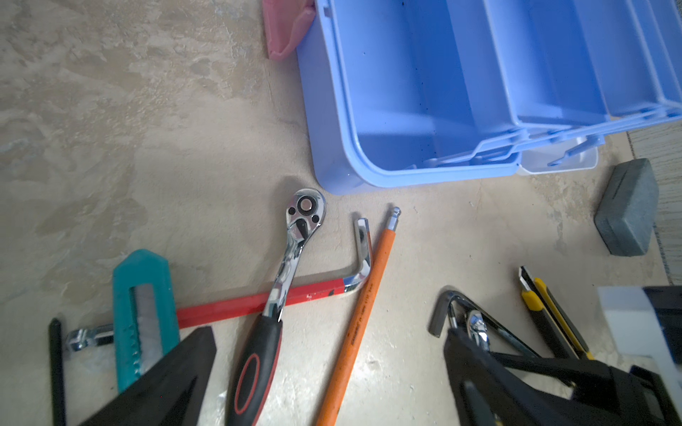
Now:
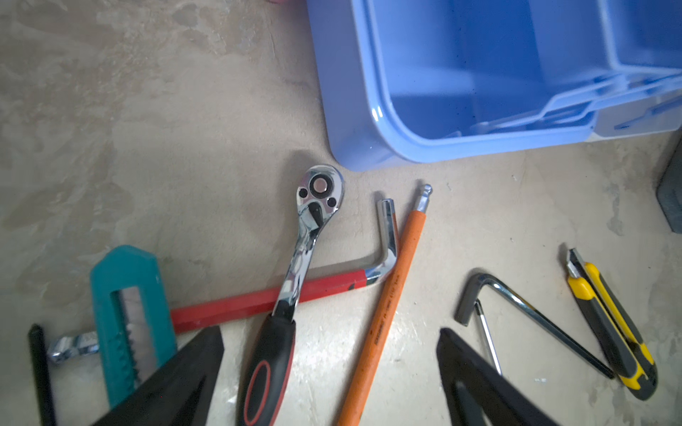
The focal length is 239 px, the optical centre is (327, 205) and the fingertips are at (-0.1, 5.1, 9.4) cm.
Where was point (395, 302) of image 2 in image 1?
[369, 307]
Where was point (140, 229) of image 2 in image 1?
[152, 239]
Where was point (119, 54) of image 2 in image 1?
[145, 95]
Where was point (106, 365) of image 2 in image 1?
[119, 352]
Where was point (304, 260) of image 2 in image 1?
[292, 265]
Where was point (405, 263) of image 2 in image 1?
[378, 273]
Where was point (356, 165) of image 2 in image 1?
[337, 189]
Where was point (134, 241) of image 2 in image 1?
[146, 248]
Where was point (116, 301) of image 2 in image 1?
[132, 296]
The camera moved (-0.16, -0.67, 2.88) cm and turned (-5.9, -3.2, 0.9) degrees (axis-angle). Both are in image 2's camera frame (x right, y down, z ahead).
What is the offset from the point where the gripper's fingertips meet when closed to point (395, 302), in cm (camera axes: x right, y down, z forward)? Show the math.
Same point in image 1: (369, 307)
Lens distortion: small
With the camera's turn undone = (369, 307) rotated by (5.9, 3.2, -0.9) degrees = (382, 279)
Disparity in y = 279 − 302 = -23 px
Pixels from centre = 279 − 205 = 74 px
Depth = (focal length × move down − pixels from centre × move ahead) ÷ disparity = (239 × (-0.67) − 74 × 2.88) ÷ (-23) = (-160.13 − 213.12) ÷ (-23) = -373.25 ÷ (-23) = 16.2 cm
Right of the camera ≈ 4.6 cm
Down from the camera ≈ 6.2 cm
Offset = (right, down, depth) − fingertips = (4.6, 6.2, 16.2) − (-0.1, 5.1, 9.4) = (4.7, 1.1, 6.8) cm
Would the fingertips close on that exact spot? no
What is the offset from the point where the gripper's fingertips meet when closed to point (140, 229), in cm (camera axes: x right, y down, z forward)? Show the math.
Same point in image 1: (152, 239)
Lens distortion: small
With the camera's turn undone = (152, 239) rotated by (5.9, 3.2, -0.9) degrees = (174, 216)
Disparity in x = 174 − 140 = 34 px
Pixels from centre = 174 − 327 = -153 px
Depth = (focal length × move right − pixels from centre × move ahead) ÷ disparity = (239 × (-0.16) − (-153) × 2.88) ÷ 34 = (-38.24 − (-440.64)) ÷ 34 = 402.4 ÷ 34 = 11.8 cm
Right of the camera = (x − centre x) × depth ÷ focal length = (140 − 327) × 11.8 ÷ 239 = -9.2 cm
Down from the camera = (y − centre y) × depth ÷ focal length = (229 − 205) × 11.8 ÷ 239 = 1.2 cm
Offset = (right, down, depth) − fingertips = (-9.2, 1.2, 11.8) − (-0.1, 5.1, 9.4) = (-9.1, -3.9, 2.4) cm
Would the fingertips close on that exact spot? no
